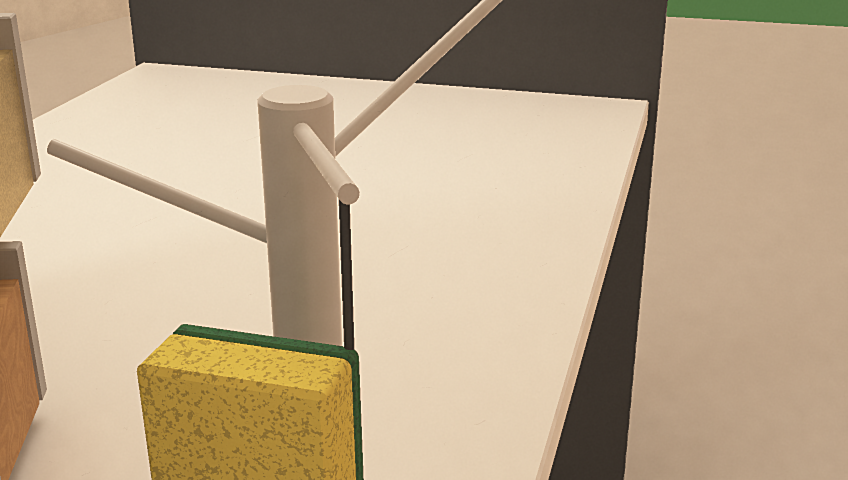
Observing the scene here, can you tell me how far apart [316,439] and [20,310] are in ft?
1.203

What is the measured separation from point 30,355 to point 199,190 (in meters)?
0.384

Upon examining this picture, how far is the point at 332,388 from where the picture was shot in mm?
311

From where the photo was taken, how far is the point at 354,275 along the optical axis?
0.839m

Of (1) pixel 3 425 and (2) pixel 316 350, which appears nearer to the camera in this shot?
(2) pixel 316 350

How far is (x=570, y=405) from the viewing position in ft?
4.753

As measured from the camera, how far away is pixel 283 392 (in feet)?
1.015

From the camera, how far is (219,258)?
0.868 metres

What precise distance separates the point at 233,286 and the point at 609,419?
0.760 metres

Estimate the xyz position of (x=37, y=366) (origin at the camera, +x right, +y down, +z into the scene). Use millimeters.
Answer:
(-229, 75, 643)

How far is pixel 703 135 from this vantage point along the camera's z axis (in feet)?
10.119

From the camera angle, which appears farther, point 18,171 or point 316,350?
point 18,171

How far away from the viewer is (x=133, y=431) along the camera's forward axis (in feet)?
2.124

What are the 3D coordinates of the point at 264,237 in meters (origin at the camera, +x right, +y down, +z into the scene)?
(-0.062, -0.001, 0.420)

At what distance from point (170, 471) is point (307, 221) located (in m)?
0.110

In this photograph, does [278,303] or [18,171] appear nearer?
[278,303]

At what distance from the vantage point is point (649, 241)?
2.420 m

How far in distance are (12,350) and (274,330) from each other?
0.794ft

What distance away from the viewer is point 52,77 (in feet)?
11.953

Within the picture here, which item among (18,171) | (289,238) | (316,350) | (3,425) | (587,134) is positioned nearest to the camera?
(316,350)

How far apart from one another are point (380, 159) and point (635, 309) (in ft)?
1.497

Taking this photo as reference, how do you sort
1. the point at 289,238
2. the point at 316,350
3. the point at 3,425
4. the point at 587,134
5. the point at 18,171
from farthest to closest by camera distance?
1. the point at 587,134
2. the point at 18,171
3. the point at 3,425
4. the point at 289,238
5. the point at 316,350

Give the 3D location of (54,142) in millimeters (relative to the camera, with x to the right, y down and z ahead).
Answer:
(-147, -39, 432)
